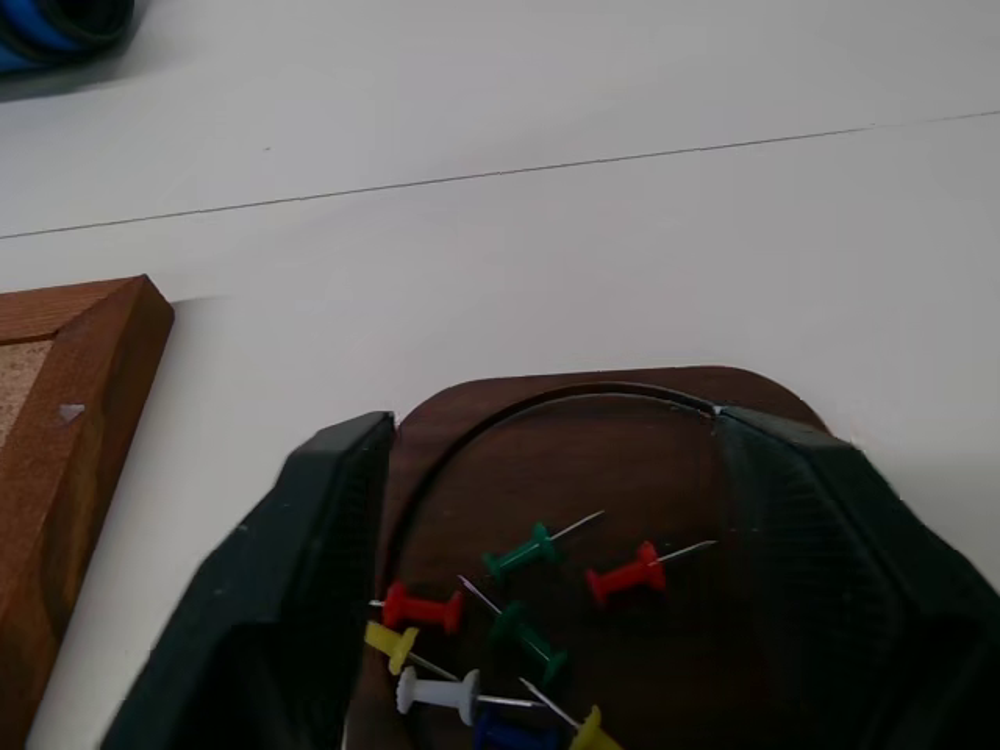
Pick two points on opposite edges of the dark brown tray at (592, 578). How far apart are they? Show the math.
True size ≈ 7.7 cm
Endpoints: (581, 717), (609, 373)
Size in pixels = sqrt((609 - 581)^2 + (717 - 373)^2) = 345 px
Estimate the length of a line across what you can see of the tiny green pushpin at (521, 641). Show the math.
True size ≈ 2.7 cm
Endpoints: (465, 577), (553, 676)
Size in pixels = sqrt((553 - 465)^2 + (676 - 577)^2) = 132 px
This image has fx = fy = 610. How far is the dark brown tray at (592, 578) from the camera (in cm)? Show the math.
Distance = focal length * true size / size in pixels = 610 * 7.7 / 345 = 13.6 cm
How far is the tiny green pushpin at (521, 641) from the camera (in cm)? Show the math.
Distance = focal length * true size / size in pixels = 610 * 2.7 / 132 = 12.5 cm
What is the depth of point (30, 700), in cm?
12.5
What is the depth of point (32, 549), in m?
0.13
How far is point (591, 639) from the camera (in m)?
0.12
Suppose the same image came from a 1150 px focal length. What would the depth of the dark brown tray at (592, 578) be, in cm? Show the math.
Distance = focal length * true size / size in pixels = 1150 * 7.7 / 345 = 25.7 cm
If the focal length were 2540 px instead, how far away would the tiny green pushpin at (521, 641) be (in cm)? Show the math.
Distance = focal length * true size / size in pixels = 2540 * 2.7 / 132 = 52.0 cm
